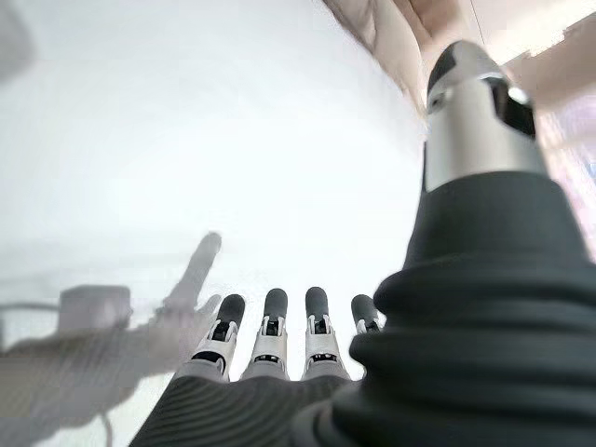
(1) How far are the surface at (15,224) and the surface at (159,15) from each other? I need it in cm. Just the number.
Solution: 21
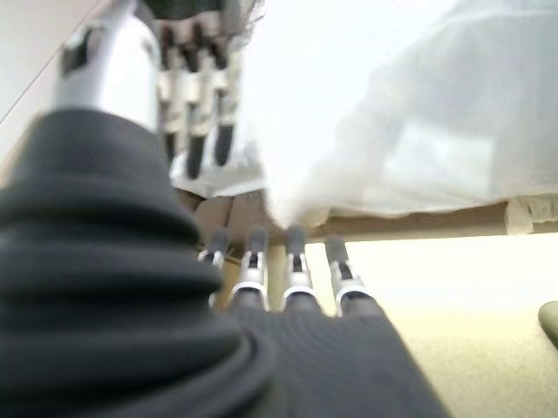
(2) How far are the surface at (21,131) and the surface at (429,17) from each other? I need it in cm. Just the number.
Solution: 108
